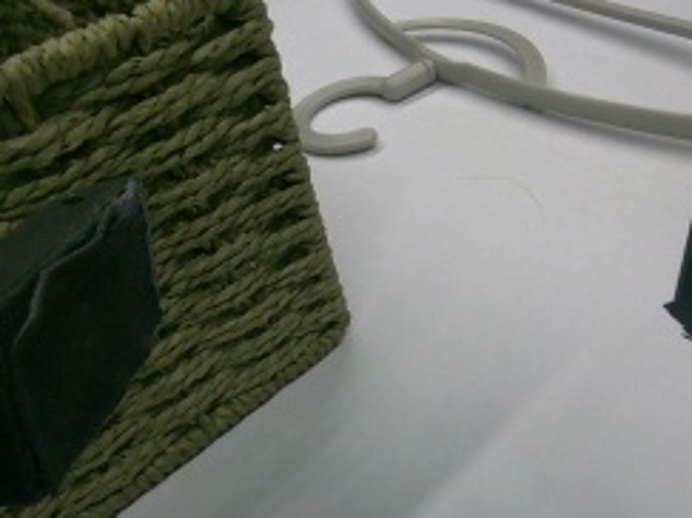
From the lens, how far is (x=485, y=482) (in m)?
0.165

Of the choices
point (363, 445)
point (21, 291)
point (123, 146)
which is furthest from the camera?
point (363, 445)

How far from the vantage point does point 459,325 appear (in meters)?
0.205

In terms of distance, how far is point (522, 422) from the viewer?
0.176 metres

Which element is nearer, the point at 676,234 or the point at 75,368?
the point at 75,368

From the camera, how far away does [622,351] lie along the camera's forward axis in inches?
7.36

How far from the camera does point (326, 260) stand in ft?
0.608

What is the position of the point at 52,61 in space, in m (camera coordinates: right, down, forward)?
(-0.055, -0.037, 0.116)

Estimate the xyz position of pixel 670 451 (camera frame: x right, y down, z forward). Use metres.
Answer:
(0.087, 0.051, 0.162)

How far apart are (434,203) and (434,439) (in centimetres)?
10.8

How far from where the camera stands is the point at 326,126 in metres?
0.313

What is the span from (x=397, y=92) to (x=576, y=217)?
0.414 ft

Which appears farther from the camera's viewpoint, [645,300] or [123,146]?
[645,300]

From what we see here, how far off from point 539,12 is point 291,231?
0.922ft

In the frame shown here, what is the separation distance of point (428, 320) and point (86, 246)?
0.144 meters

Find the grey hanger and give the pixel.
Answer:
[627,106]

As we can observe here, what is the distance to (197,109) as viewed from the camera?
0.461 ft

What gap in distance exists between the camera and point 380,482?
0.561 feet
